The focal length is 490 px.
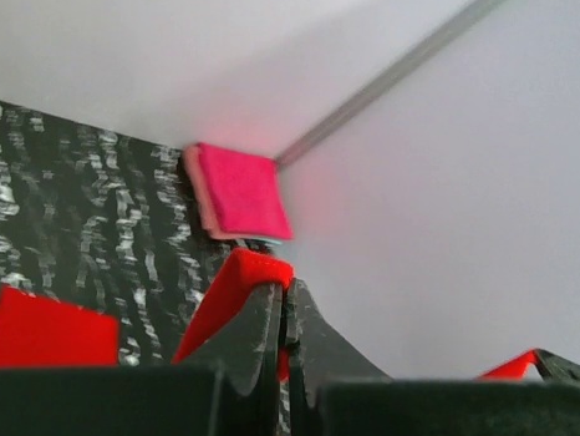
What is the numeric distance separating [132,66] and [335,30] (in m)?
0.365

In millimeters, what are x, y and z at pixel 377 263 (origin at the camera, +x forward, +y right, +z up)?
(1036, 187, -97)

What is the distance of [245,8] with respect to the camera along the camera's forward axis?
772mm

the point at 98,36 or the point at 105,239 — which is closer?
the point at 98,36

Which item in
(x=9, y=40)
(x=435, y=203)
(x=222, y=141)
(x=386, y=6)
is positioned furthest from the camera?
(x=222, y=141)

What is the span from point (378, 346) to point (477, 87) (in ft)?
1.828

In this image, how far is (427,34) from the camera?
3.203 feet

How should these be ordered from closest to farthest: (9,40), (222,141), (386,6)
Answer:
(9,40) → (386,6) → (222,141)

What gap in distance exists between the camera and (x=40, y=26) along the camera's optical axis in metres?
0.685

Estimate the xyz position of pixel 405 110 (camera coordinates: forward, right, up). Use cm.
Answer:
(103.1, 24.5, 22.9)

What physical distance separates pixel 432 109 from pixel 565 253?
37.8 centimetres

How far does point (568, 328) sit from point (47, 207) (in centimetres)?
86.5

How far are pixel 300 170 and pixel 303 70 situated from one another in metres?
0.290

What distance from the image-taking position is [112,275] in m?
0.766

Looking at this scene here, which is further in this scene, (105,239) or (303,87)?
(303,87)

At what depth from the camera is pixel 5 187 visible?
27.79 inches

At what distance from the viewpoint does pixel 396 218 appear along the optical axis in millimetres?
1021

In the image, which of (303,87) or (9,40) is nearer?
(9,40)

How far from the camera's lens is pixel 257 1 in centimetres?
76.9

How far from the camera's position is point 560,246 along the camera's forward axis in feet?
2.706

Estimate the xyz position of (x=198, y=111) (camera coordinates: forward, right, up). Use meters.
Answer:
(0.966, -0.182, 0.212)

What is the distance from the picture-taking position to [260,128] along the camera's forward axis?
1089mm

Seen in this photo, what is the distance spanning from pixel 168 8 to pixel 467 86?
0.580 meters
